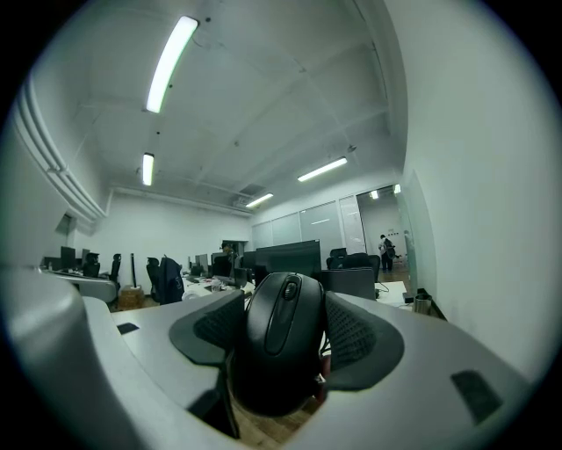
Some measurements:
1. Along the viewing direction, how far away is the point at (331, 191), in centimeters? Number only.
389
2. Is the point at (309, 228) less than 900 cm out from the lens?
Yes
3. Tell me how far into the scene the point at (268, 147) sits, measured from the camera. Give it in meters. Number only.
3.36
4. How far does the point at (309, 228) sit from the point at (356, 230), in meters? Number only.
1.48
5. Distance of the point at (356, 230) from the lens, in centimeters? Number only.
329
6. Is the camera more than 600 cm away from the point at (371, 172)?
No
